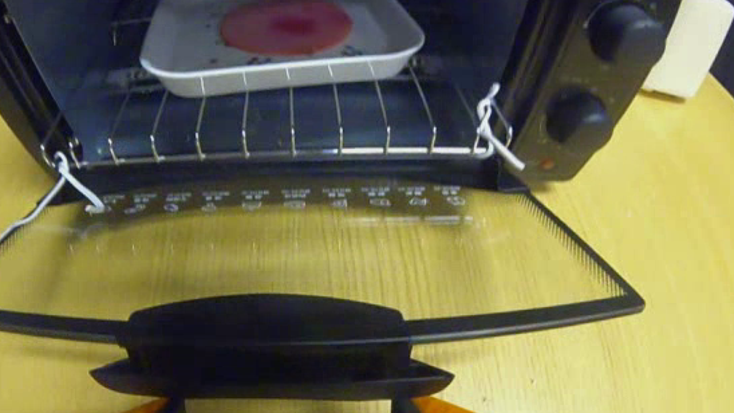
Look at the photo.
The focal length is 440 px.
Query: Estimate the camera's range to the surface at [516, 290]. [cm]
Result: About 22.2 centimeters from the camera.
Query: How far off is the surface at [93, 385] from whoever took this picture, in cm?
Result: About 17.4 centimeters.
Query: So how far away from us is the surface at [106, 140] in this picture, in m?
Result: About 0.213 meters from the camera.
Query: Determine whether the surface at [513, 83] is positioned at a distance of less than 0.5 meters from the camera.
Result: yep
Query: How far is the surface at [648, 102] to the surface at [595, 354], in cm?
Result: Approximately 29.9 centimeters.
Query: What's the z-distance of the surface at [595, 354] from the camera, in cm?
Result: The depth is 20.3 centimeters.
